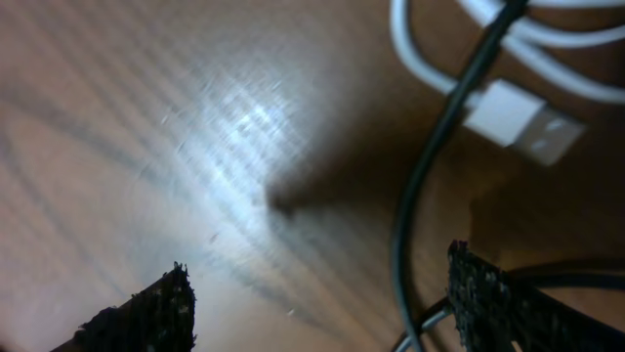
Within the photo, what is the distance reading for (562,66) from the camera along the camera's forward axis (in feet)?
0.277

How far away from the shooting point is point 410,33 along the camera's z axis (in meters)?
0.090

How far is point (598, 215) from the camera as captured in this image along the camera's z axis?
0.311 ft

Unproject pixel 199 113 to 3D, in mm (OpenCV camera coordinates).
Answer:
(-40, -22, 115)

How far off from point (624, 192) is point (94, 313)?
0.234 meters

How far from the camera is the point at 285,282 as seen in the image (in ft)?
0.433

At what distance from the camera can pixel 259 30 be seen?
3.94 inches

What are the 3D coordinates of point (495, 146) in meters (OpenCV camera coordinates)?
(0.056, -0.009, 0.095)

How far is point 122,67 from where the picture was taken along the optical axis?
0.381ft

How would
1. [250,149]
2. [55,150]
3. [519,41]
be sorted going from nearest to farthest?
[519,41] < [250,149] < [55,150]

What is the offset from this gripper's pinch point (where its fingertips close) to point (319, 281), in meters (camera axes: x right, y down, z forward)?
(0.004, 0.008, 0.033)

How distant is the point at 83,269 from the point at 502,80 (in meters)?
0.199

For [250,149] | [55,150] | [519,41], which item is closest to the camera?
[519,41]

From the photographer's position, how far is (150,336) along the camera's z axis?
7.5 cm

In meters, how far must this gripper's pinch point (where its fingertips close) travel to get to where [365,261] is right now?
0.033

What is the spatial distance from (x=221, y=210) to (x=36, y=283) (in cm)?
13.2

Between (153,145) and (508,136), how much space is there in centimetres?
12.4

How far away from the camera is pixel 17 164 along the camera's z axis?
0.146 m

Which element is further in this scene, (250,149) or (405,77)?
(250,149)

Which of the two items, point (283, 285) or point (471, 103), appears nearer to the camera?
point (471, 103)

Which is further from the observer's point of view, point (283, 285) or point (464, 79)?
point (283, 285)

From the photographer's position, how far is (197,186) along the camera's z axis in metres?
0.126

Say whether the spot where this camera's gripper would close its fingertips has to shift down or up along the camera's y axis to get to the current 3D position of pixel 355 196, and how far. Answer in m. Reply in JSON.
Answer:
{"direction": "up", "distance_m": 0.027}

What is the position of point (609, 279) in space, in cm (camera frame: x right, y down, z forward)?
(9.6, 3.3, 10.0)

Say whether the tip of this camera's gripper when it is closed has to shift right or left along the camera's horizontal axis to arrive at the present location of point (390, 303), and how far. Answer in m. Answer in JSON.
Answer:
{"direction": "right", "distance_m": 0.032}
